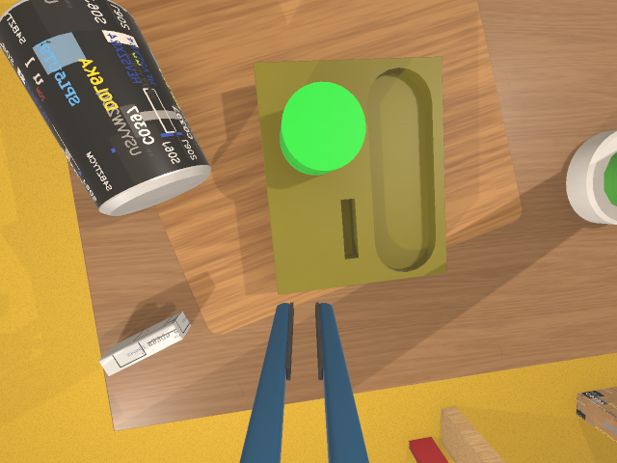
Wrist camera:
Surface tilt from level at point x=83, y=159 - 30 deg
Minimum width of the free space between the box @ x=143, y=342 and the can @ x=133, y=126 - 89 mm
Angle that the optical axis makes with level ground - 80 deg
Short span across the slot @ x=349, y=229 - 11 mm
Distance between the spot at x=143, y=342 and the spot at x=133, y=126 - 158 mm
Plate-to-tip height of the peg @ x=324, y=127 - 36 mm
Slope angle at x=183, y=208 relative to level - 0 deg
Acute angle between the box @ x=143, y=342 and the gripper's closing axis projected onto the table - 26 deg
